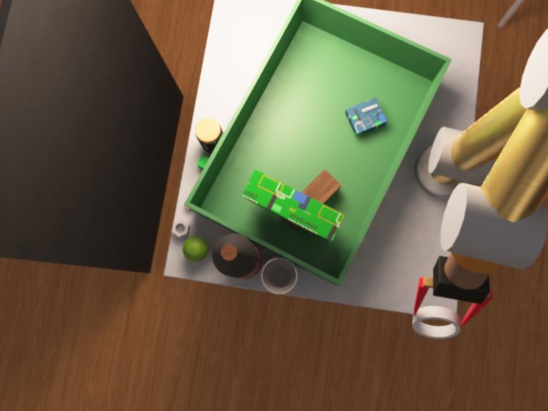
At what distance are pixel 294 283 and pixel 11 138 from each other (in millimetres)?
668

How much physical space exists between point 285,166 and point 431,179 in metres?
0.364

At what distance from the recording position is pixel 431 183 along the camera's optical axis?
3.948 ft

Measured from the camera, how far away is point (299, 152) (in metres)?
1.261

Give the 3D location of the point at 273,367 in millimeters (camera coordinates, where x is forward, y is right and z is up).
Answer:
(2020, -2, -671)

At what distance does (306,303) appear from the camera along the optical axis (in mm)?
2059

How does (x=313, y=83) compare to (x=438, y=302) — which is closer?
(x=438, y=302)

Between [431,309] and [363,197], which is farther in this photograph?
[363,197]

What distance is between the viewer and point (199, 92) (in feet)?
4.266

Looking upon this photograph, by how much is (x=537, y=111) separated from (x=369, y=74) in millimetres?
692

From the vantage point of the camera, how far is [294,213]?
3.409 feet

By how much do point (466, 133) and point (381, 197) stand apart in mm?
239

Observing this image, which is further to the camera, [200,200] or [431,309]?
[200,200]

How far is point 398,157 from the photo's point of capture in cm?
114.0

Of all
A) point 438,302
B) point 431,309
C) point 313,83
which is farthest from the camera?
point 313,83

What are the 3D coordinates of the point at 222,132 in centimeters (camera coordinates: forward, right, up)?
(119.3, -12.6, 17.9)

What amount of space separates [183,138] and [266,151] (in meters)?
1.024

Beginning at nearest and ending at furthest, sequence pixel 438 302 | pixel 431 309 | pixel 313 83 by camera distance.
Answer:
pixel 431 309 → pixel 438 302 → pixel 313 83

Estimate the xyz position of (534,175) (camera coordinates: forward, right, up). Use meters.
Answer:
(0.655, 0.350, 0.040)

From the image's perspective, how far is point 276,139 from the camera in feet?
4.162

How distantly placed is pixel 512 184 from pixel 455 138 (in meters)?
0.405

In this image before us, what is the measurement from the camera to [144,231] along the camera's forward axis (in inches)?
76.82

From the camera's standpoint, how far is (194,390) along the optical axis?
2.015 m
